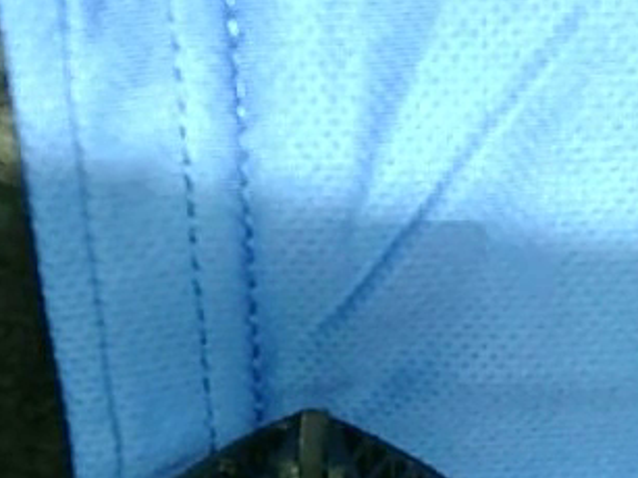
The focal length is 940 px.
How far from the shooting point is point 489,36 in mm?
124

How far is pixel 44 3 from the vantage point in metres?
0.116

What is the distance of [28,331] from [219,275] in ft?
0.086

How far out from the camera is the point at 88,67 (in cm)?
11.8

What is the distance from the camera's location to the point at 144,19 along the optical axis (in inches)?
4.64

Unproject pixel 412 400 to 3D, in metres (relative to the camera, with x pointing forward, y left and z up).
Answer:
(0.134, -0.013, -0.023)

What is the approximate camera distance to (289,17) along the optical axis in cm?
12.0

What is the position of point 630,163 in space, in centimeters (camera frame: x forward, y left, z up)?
(12.9, -4.3, 1.1)

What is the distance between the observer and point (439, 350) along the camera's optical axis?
0.132m

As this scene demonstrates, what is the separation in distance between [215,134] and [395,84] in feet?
0.079

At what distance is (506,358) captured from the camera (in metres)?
0.133

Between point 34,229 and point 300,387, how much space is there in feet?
0.132

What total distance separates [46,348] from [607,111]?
0.081m

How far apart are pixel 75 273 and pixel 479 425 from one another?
6.0cm

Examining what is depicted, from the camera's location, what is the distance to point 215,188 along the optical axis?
122mm

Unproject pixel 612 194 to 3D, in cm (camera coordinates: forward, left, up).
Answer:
(12.9, -4.1, 0.6)

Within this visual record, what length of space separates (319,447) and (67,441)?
35 mm

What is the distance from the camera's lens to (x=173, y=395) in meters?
0.127
